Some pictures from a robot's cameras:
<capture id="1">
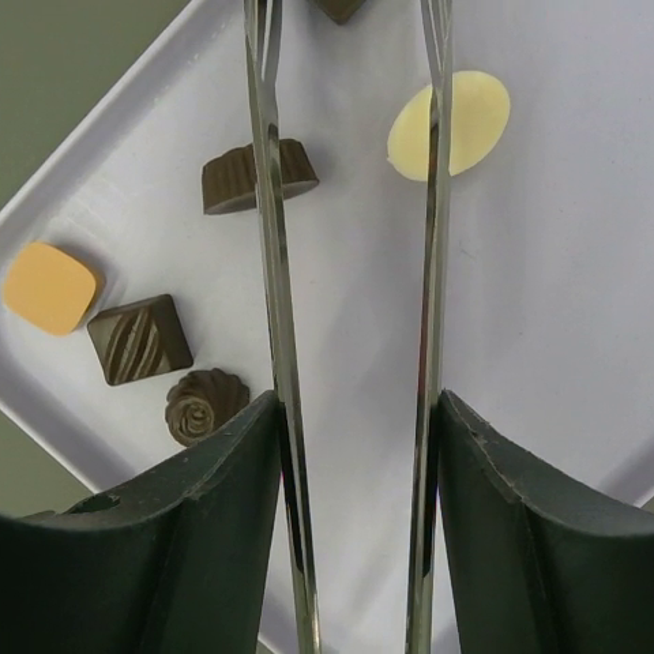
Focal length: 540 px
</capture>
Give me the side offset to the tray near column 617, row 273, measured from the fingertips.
Should be 89 mm right.
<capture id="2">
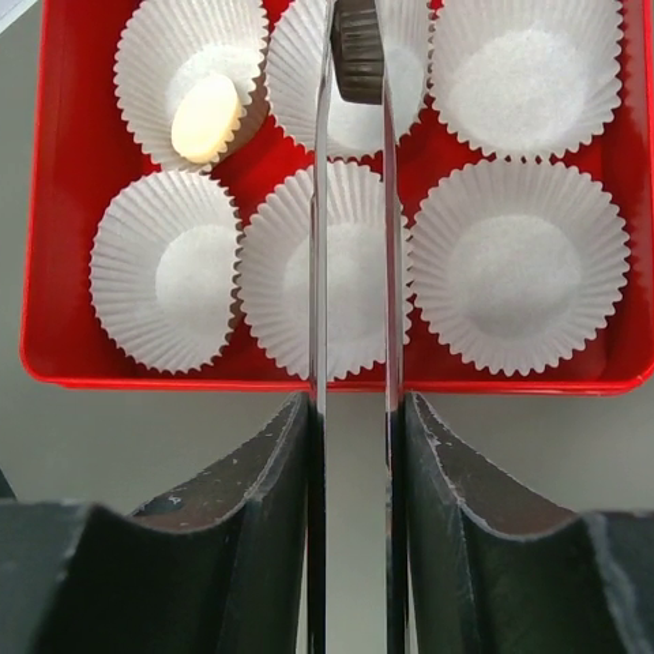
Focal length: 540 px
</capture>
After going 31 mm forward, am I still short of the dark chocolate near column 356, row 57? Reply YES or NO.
YES
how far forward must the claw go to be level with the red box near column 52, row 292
50 mm from the fingertips.
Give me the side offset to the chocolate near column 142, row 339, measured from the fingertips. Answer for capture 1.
Looks like 71 mm left.
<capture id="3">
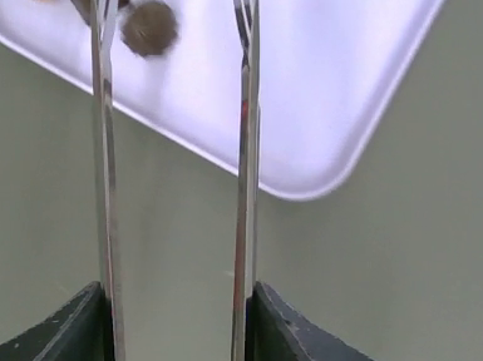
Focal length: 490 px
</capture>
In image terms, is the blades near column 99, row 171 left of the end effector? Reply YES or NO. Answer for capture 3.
YES
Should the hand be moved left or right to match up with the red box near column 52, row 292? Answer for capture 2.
left
